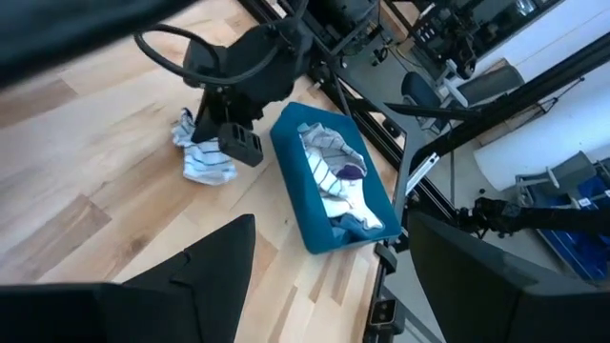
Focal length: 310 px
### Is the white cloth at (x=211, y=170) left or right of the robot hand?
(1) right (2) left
2

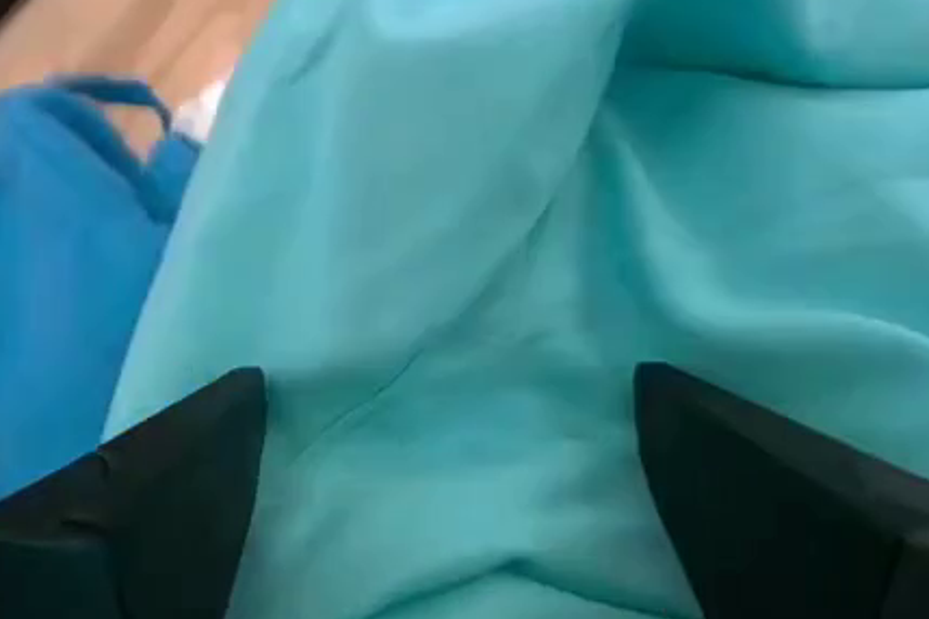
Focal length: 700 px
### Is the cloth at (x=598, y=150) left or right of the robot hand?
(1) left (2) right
2

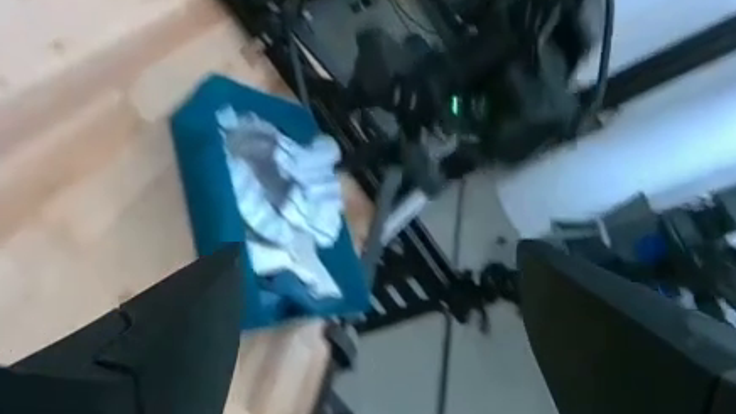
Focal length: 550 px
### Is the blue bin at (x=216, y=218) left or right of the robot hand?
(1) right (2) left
2

